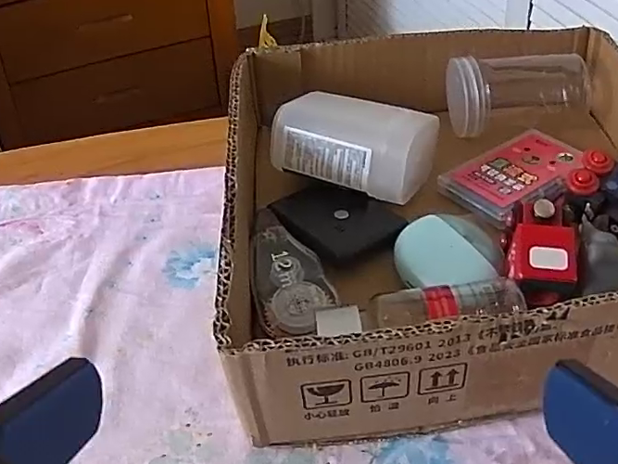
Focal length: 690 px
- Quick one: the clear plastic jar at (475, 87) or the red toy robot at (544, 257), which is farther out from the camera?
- the clear plastic jar
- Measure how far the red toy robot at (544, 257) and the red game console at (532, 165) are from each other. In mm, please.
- 116mm
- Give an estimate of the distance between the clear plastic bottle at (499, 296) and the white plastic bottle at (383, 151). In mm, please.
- 113mm
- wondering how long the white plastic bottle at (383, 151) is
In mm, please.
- 91mm
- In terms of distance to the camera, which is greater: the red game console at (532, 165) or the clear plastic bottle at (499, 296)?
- the red game console
